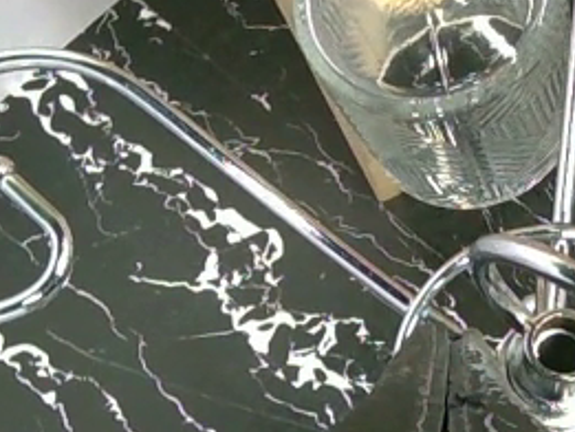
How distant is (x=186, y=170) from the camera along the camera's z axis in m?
0.55

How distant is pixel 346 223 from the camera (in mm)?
514

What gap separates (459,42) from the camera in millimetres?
193

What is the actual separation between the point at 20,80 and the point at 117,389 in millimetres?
221

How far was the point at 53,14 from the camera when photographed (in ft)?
1.93

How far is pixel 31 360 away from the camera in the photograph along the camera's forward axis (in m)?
0.53

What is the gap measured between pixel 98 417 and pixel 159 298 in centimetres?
7.4

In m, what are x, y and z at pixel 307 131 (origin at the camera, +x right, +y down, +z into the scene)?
(0.014, -0.052, 0.543)

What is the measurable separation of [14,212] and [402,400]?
0.50m

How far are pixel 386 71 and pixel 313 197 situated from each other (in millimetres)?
327

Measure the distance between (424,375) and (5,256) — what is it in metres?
0.48

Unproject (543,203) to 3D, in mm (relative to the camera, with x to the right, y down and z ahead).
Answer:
(149, -7, 489)

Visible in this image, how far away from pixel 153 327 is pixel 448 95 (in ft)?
1.15

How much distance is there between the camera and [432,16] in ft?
0.63

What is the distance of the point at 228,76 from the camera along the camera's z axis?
0.57m

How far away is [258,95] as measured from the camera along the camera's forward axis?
56.1cm

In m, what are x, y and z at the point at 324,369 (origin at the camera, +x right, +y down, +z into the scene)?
(0.022, 0.086, 0.483)

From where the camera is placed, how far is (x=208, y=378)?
1.633 ft
